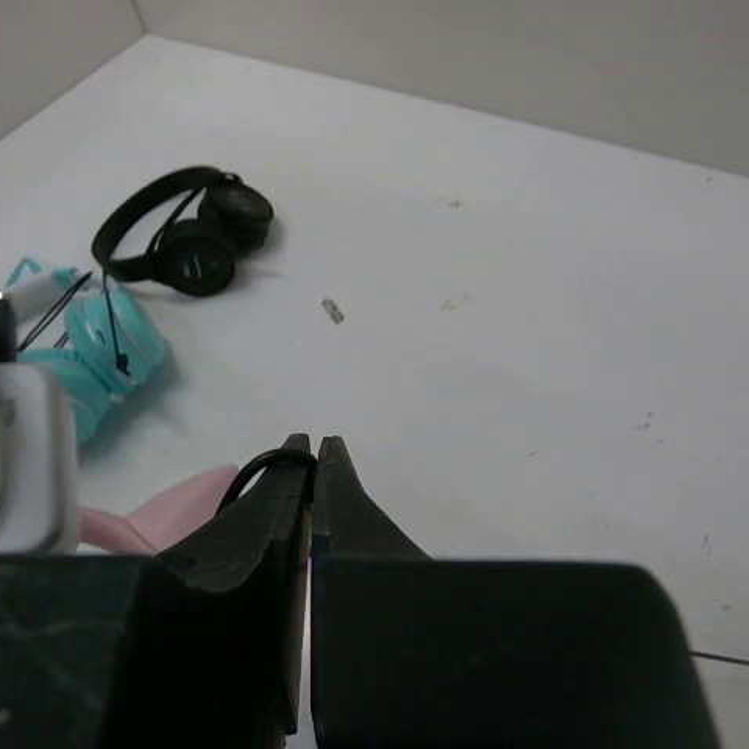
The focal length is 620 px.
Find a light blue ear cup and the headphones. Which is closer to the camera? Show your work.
Light blue ear cup: at (88, 397), depth ≈ 44.8 cm
Headphones: at (192, 253), depth ≈ 52.3 cm
Depths: 44.8 < 52.3
Closer to the camera: light blue ear cup
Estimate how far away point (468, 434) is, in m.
0.444
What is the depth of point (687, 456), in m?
0.411
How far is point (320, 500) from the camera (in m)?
0.099
